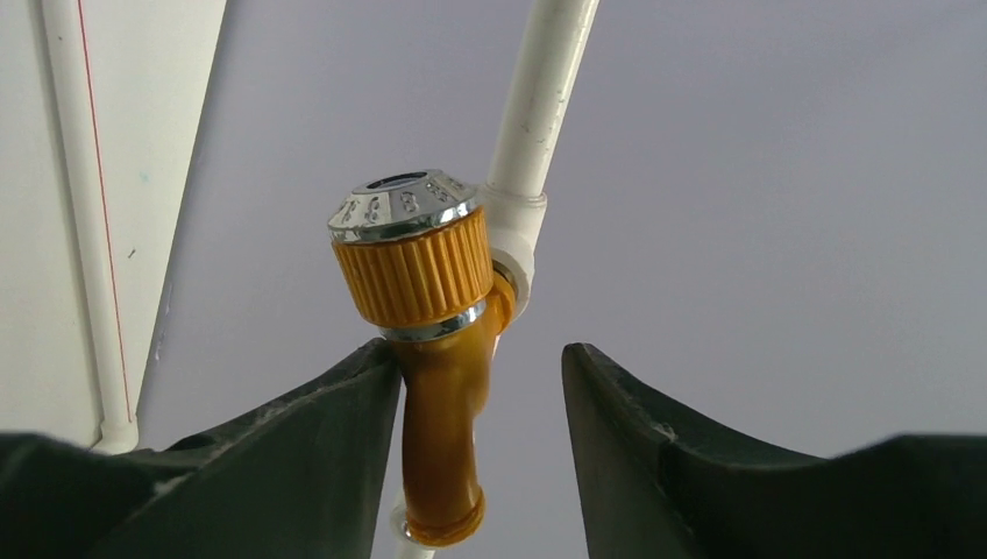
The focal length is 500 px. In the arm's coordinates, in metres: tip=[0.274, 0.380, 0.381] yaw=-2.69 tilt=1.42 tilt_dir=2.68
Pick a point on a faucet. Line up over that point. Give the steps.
Faucet: pixel (447, 383)
Spot straight below the gripper: left of the image
Offset right in the image ≈ -0.007 m (measured parallel to the ground, though from here the point appears right of the landing spot)
Offset up in the image ≈ 0.023 m
Image right, in the arm's axes = (cos(yaw), sin(yaw)) = (cos(-2.69), sin(-2.69)) = (-0.900, -0.436)
Image up, in the arm's axes = (-sin(yaw), cos(yaw)) = (0.436, -0.900)
Move = offset right * image right + offset up * image up = -0.007 * (-0.900, -0.436) + 0.023 * (0.436, -0.900) = (0.016, -0.018) m
New position = tip + move = (0.274, 0.380) + (0.016, -0.018) = (0.290, 0.362) m
Length of the move = sqrt(0.016^2 + (-0.018)^2) = 0.024 m
Already lined up (within 0.02 m)? 0.024 >= 0.02, so no
